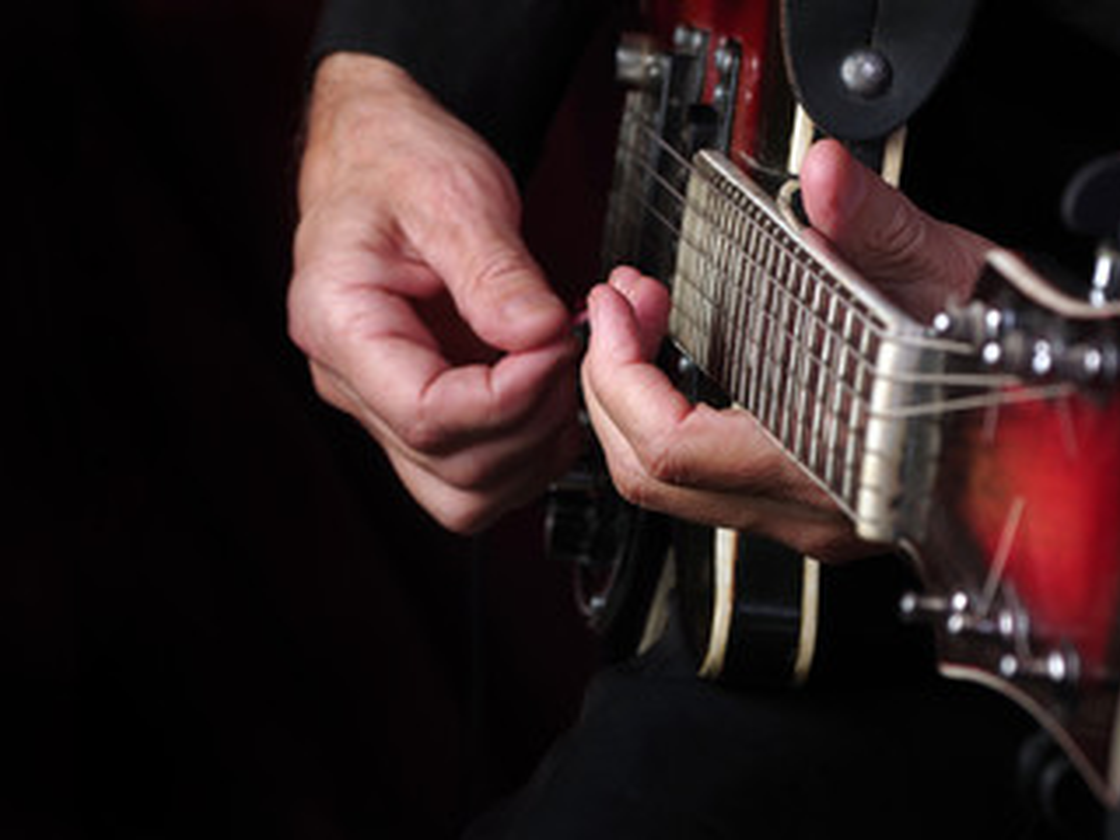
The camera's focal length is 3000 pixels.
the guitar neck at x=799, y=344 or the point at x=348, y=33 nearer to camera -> The guitar neck at x=799, y=344
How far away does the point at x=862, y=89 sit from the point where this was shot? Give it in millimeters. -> 760 mm
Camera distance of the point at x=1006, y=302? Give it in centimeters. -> 59.9 cm
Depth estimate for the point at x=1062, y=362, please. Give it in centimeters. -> 57.3 cm
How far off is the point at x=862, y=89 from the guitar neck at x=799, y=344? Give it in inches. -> 4.5 in
